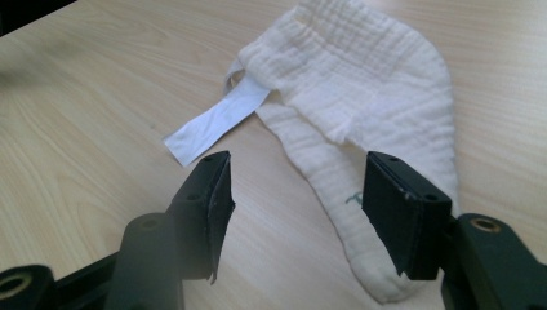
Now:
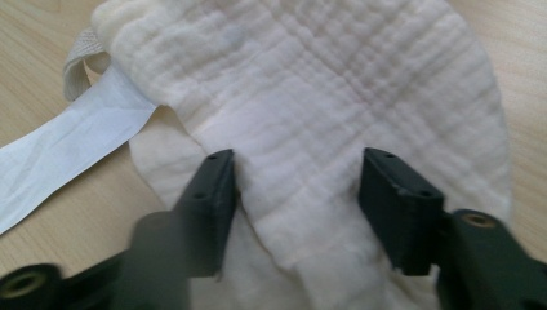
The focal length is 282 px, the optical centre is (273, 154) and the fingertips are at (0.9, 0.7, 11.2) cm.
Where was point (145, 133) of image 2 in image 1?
[264, 105]
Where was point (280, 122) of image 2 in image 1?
[332, 94]
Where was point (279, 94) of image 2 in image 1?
[329, 83]
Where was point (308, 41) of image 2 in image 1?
[342, 55]
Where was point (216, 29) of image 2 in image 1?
[294, 55]
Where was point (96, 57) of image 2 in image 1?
[237, 73]
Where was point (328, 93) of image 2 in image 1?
[355, 79]
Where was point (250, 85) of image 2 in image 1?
[314, 80]
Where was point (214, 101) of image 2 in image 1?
[296, 89]
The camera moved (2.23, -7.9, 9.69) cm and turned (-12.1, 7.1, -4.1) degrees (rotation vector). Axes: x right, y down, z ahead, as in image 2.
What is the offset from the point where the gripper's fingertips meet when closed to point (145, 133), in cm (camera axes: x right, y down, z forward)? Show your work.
Same point in image 1: (264, 105)
Lens distortion: small
Corrected for the turn = (264, 105) rotated by (12.1, -7.1, 4.1) degrees = (233, 37)
Parallax in y = 37 - 133 = -96 px
Pixels from centre = 37 - 154 = -117 px
Depth = (focal length * move down - pixels from centre * move ahead) / parallax = (282 * (-7.9) - (-117) * 9.69) / (-96) = (-2227.8 - (-1133.73)) / (-96) = -1094.07 / (-96) = 11.4 cm
Right of the camera = (x - centre x) * depth / focal length = (145 - 273) * 11.4 / 282 = -5.2 cm
Down from the camera = (y - centre y) * depth / focal length = (133 - 154) * 11.4 / 282 = -0.8 cm
From the fingertips = (right, down, depth) - fingertips = (-5.2, -0.8, 11.4) - (0.9, 0.7, 11.2) = (-6.1, -1.5, 0.2) cm
Would closing now pinch that exact spot? no
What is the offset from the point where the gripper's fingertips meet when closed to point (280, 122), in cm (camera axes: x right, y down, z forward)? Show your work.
Same point in image 1: (332, 94)
Lens distortion: small
Corrected for the turn = (332, 94) rotated by (12.1, -7.1, 4.1) degrees = (305, 33)
Parallax in y = 33 - 122 = -89 px
Pixels from centre = 33 - 154 = -121 px
Depth = (focal length * move down - pixels from centre * move ahead) / parallax = (282 * (-7.9) - (-121) * 9.69) / (-89) = (-2227.8 - (-1172.49)) / (-89) = -1055.31 / (-89) = 11.9 cm
Right of the camera = (x - centre x) * depth / focal length = (280 - 273) * 11.9 / 282 = 0.3 cm
Down from the camera = (y - centre y) * depth / focal length = (122 - 154) * 11.9 / 282 = -1.4 cm
From the fingertips = (right, down, depth) - fingertips = (0.3, -1.4, 11.9) - (0.9, 0.7, 11.2) = (-0.6, -2.1, 0.7) cm
Would closing now pinch that exact spot? maybe
